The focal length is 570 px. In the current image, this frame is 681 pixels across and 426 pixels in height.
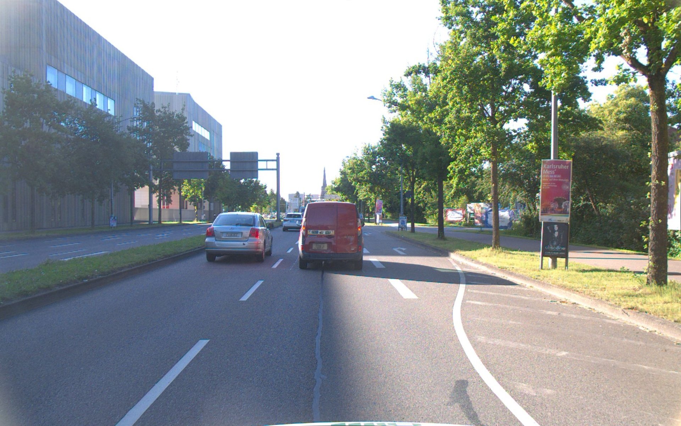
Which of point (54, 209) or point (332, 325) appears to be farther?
point (54, 209)

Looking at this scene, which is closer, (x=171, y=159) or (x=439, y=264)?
(x=439, y=264)

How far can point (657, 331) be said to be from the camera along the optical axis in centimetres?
759

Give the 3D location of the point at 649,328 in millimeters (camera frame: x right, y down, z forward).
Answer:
(4127, 1539, 7783)

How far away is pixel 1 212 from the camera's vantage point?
47.3m

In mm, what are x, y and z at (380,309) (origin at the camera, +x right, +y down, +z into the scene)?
(543, 1505, 9118)

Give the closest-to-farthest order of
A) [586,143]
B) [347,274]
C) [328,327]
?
[328,327] < [347,274] < [586,143]

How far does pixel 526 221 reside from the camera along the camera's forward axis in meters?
41.5

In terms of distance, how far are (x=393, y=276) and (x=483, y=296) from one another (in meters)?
3.62

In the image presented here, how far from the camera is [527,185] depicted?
37.6 metres

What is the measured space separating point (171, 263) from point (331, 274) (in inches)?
201

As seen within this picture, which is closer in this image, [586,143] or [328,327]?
[328,327]

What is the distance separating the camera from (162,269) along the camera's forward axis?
14.8 meters

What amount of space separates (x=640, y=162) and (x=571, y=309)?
24.7m

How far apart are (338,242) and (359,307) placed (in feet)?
17.7

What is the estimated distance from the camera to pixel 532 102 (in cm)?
1798

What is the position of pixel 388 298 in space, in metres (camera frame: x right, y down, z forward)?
(0.76, 1.53, 10.40)

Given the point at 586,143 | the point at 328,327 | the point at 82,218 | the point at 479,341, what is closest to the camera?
the point at 479,341

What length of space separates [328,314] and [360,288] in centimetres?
312

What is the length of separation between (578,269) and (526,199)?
26334mm

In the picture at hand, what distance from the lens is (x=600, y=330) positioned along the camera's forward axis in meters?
7.62

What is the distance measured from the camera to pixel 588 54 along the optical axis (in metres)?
8.93

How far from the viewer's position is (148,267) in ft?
47.1
